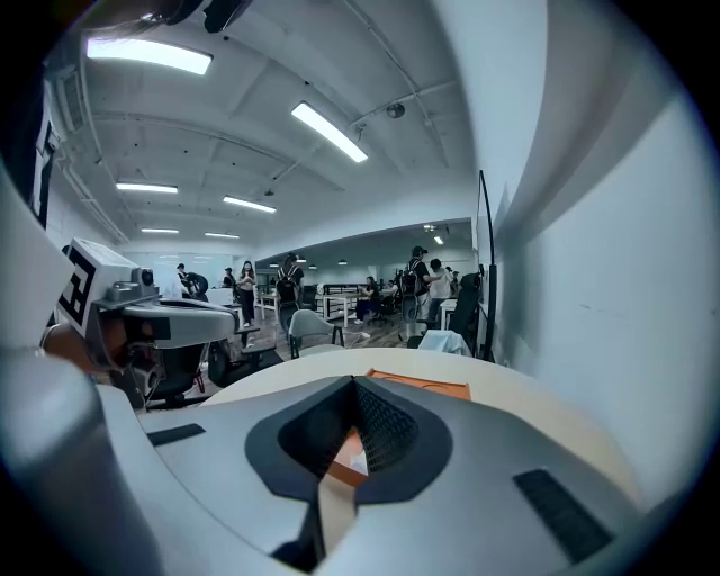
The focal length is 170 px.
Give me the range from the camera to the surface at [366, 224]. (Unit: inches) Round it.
143 inches.
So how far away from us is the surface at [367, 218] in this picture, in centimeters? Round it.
360 centimeters.
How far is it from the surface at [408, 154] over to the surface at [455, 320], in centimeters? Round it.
284 centimeters.
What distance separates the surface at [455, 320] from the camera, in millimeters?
1550 millimeters.
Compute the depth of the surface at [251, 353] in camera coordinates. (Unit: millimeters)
976 millimeters.
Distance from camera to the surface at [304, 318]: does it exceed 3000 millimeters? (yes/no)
No.
